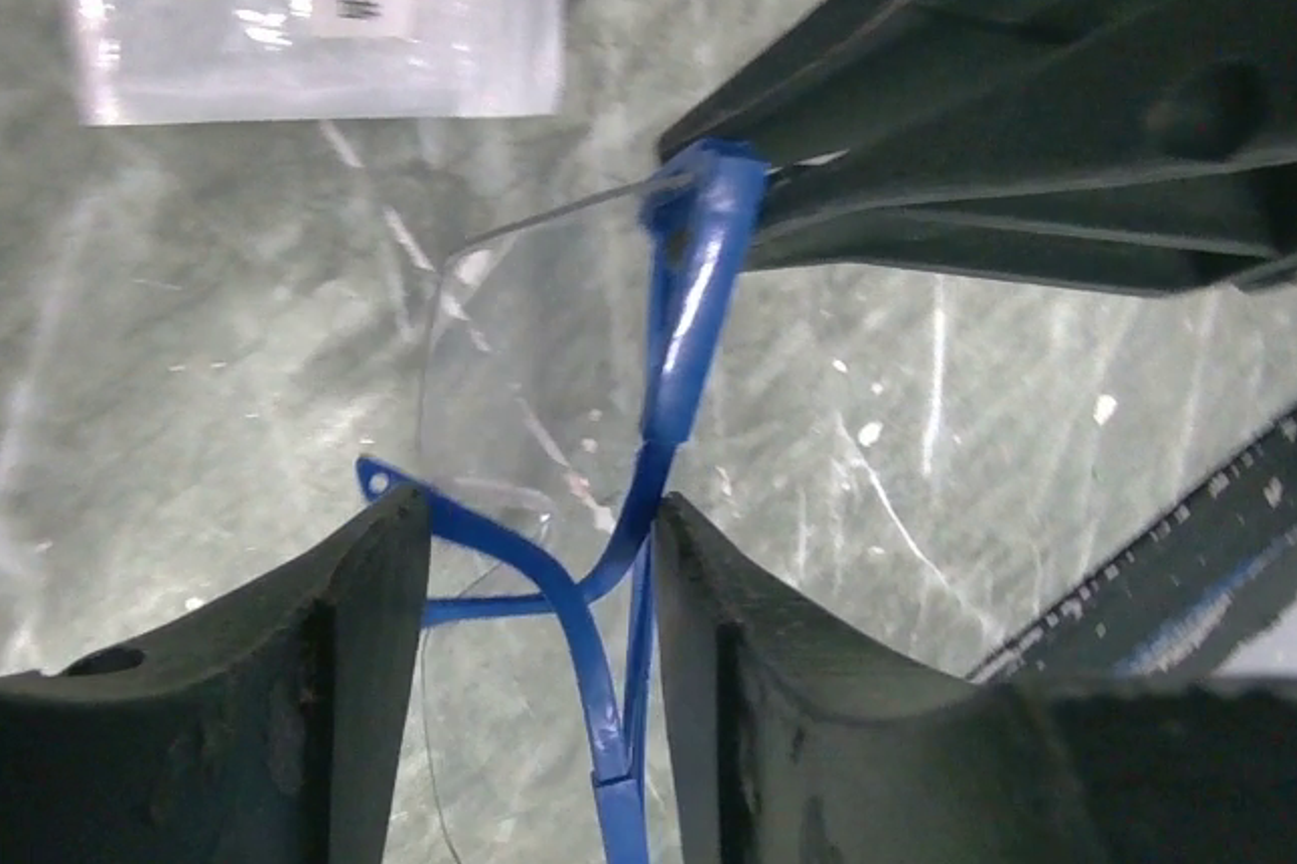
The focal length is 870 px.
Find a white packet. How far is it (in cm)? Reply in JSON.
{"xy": [254, 15], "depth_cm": 16.8}
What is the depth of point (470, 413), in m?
0.22
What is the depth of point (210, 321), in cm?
18.8
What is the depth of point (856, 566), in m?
0.29
